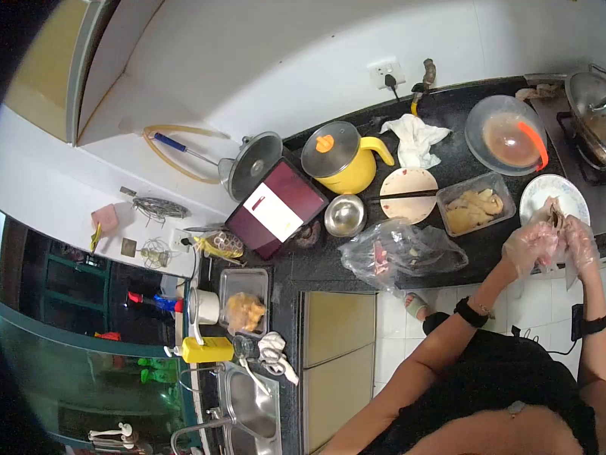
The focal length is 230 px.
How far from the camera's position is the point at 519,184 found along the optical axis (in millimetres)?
376

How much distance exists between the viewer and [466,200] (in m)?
0.423

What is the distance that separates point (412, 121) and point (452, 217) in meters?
0.314

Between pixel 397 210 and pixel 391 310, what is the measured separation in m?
0.858

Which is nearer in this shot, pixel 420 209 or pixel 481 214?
pixel 481 214

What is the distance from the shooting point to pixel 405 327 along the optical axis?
44.72 inches

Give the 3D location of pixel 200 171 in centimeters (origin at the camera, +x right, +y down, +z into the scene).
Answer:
(-34.1, -18.1, 69.9)

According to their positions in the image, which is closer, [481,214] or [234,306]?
[481,214]

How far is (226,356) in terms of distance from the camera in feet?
2.392

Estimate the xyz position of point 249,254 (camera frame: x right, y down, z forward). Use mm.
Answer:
(-196, 98, 827)

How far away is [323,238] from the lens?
2.157 feet

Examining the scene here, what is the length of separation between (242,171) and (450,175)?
611mm

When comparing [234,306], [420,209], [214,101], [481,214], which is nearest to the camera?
[481,214]

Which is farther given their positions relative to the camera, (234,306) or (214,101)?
(214,101)

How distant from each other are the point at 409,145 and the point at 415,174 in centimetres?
9.1

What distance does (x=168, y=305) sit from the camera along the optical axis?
0.869m

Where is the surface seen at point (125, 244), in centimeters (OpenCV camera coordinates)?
(-68.2, 6.4, 69.3)

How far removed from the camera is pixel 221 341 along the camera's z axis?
0.743 metres

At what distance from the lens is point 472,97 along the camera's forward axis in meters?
0.453

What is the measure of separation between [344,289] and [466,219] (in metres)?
0.362

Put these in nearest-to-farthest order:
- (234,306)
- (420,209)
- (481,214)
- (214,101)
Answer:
1. (481,214)
2. (420,209)
3. (234,306)
4. (214,101)

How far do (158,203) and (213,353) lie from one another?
541mm

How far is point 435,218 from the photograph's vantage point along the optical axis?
0.494 m
